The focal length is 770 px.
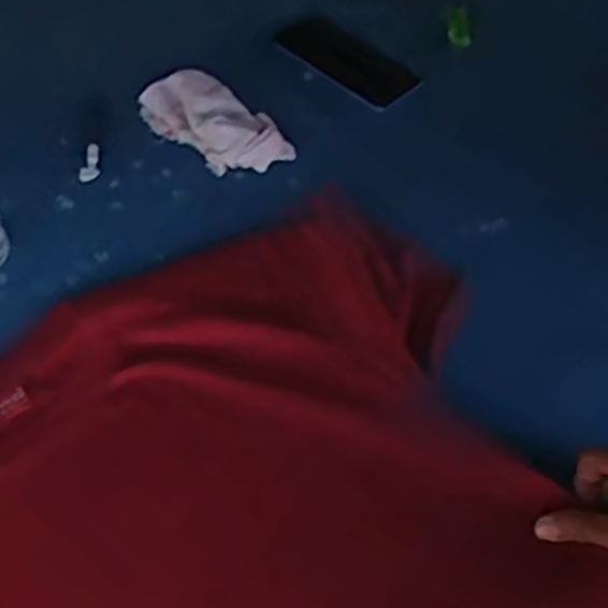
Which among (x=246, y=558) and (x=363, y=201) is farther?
(x=363, y=201)

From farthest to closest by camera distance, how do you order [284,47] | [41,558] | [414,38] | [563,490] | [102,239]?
[414,38]
[284,47]
[102,239]
[563,490]
[41,558]

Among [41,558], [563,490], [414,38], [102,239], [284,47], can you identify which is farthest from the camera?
[414,38]

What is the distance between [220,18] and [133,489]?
2.101ft

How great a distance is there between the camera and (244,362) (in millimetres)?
594

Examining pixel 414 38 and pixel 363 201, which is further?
pixel 414 38

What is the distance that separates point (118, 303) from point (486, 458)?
325 millimetres

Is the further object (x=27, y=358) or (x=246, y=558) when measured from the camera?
(x=27, y=358)

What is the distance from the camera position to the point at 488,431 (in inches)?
22.74

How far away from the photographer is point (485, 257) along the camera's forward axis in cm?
71.4

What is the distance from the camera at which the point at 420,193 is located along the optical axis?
1009mm

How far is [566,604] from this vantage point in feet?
1.683

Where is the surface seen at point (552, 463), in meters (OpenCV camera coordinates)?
(0.178, 0.114, 0.561)

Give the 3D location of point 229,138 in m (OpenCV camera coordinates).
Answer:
(-0.070, -0.156, 0.726)

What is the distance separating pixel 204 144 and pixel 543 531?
45.6 cm

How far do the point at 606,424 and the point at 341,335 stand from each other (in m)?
0.315

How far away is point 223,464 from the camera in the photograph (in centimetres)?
54.5

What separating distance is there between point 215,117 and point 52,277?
221 millimetres

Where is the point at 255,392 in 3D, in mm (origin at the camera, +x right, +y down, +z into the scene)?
(-37, 67, 585)

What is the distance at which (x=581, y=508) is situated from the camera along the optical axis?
21.16 inches

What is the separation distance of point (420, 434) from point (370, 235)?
195 millimetres

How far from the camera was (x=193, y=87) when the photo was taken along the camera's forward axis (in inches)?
30.89

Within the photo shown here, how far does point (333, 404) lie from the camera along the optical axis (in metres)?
0.583
